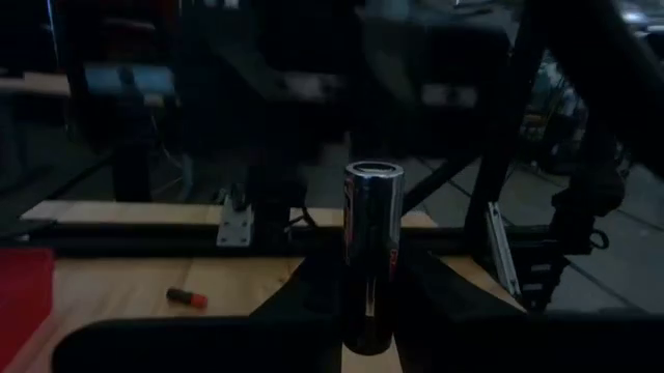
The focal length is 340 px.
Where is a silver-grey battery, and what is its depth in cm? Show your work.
Pixel: (375, 177)
Edge pixels: (344, 257), (396, 259)
Apparent span = √((396 − 344)² + (259 − 257)²) = 52 px
Physical span ≈ 1.3 cm
Distance from the camera = focal length × physical span ÷ apparent span = 340 × 1.3 ÷ 52 = 8.5 cm
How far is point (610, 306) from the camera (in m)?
1.946
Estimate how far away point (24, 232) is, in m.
0.475
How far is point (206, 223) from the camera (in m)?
0.568
